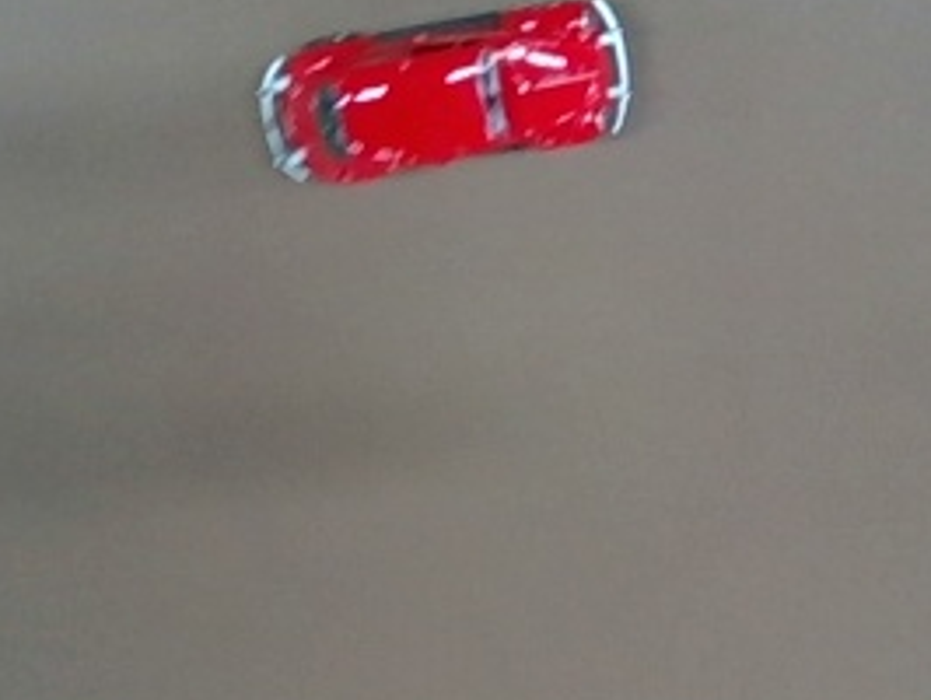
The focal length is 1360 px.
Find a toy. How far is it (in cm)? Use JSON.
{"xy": [446, 92], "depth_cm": 42.3}
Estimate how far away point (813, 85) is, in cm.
44.2
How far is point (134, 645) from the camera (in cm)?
52.4
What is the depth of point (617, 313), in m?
0.472
